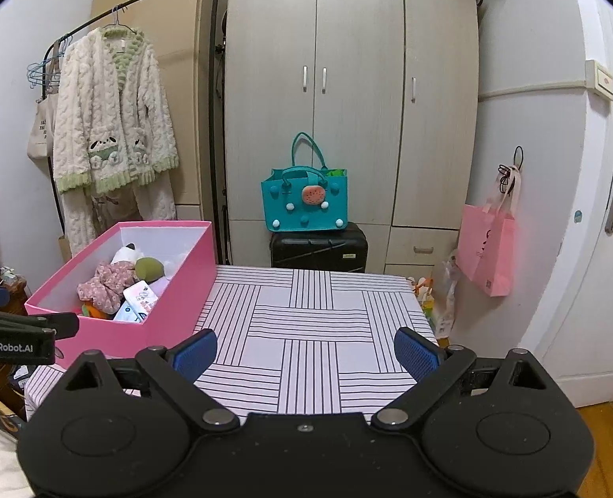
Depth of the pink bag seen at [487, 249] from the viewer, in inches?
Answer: Approx. 34.5 inches.
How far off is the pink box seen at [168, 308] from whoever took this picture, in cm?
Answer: Approx. 31.2 centimeters.
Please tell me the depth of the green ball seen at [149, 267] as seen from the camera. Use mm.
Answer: Approx. 433 millimeters.
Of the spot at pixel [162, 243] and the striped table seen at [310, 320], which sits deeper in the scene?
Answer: The spot at pixel [162, 243].
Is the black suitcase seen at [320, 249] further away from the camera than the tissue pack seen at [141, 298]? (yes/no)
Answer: Yes.
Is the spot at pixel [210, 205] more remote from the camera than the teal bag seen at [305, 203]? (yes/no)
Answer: Yes.
